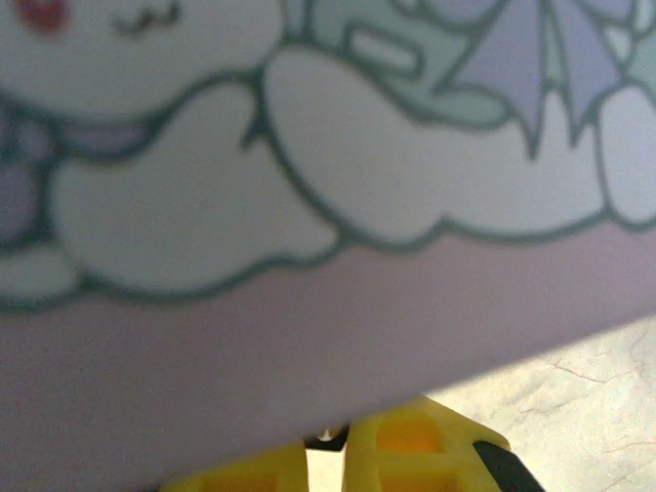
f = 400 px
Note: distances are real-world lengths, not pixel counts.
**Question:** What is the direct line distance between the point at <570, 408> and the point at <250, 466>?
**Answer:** 5.6 inches

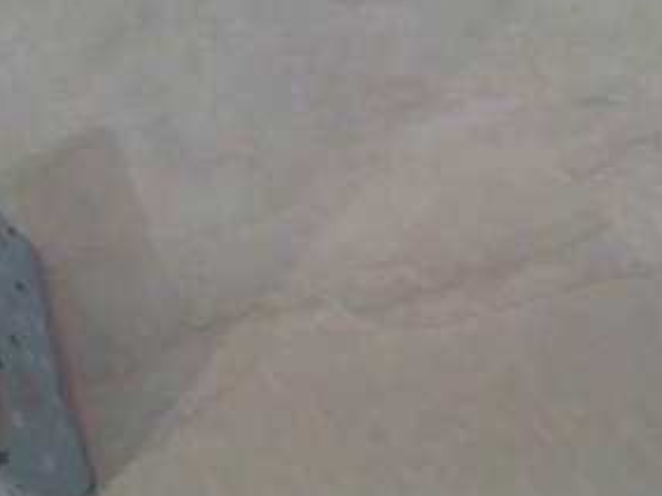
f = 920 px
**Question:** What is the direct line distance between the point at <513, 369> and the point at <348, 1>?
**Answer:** 7.4 inches

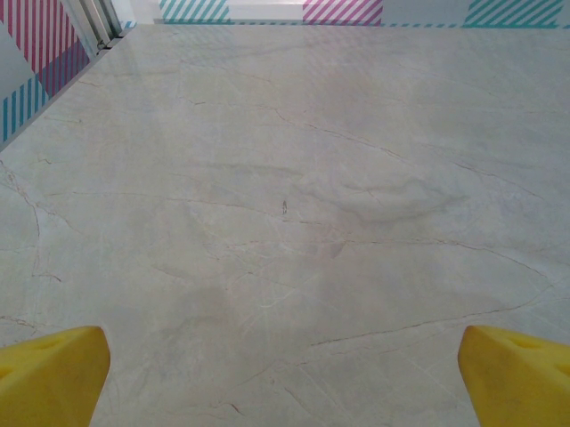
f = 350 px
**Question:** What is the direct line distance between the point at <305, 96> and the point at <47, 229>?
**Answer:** 8.1 inches

